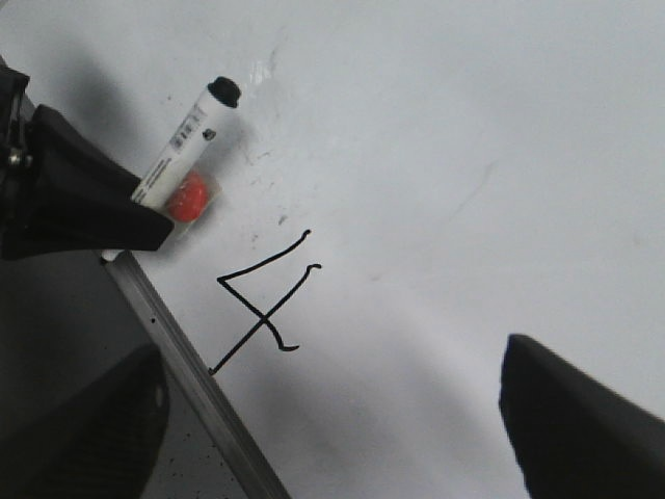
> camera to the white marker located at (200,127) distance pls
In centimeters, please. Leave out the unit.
24.0
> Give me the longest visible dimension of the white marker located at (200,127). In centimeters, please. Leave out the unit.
7.3
